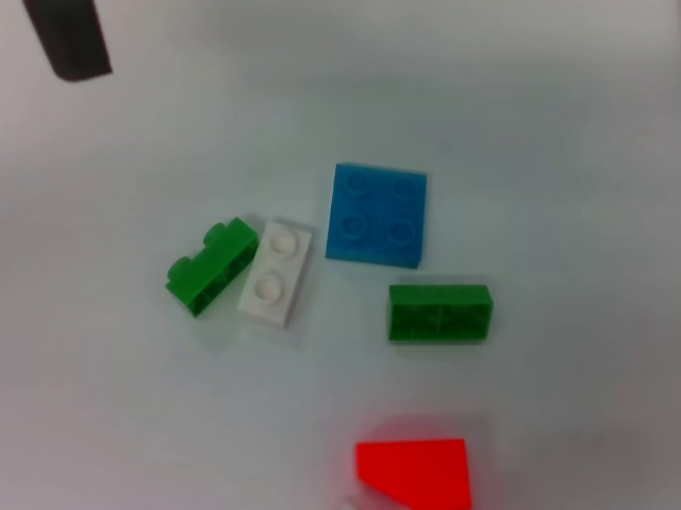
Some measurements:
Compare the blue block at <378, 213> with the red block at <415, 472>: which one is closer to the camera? The red block
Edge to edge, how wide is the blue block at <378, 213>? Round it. 3cm
